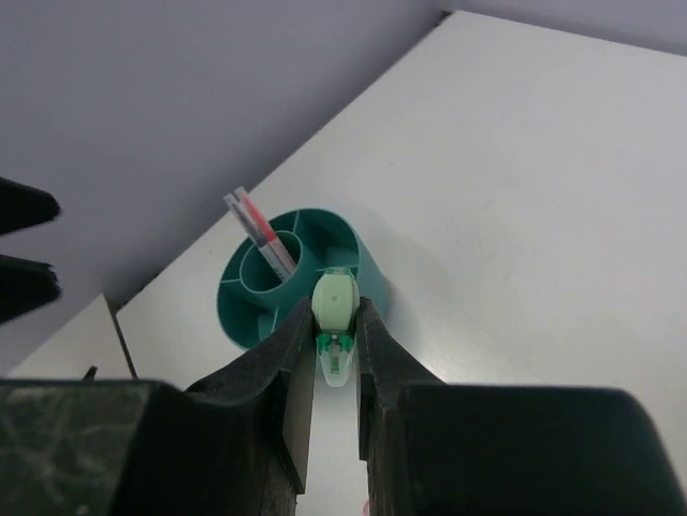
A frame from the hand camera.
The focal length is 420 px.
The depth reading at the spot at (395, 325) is 41.7 centimeters.
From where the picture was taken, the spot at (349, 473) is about 35.6 centimeters away.
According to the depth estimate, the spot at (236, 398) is 6.5 centimeters from the camera.
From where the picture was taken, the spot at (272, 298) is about 34.9 centimeters away.
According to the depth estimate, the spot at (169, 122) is 55.1 centimeters from the camera.
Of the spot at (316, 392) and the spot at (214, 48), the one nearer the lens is the spot at (316, 392).
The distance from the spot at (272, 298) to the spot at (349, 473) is 16.3 centimeters.
